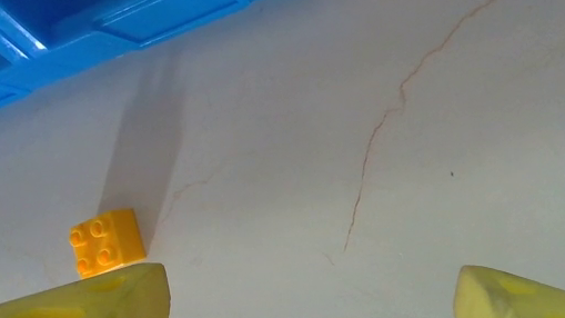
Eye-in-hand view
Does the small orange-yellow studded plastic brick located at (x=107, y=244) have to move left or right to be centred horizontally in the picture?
Right

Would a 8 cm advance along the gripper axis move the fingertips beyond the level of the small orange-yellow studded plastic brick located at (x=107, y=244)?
No

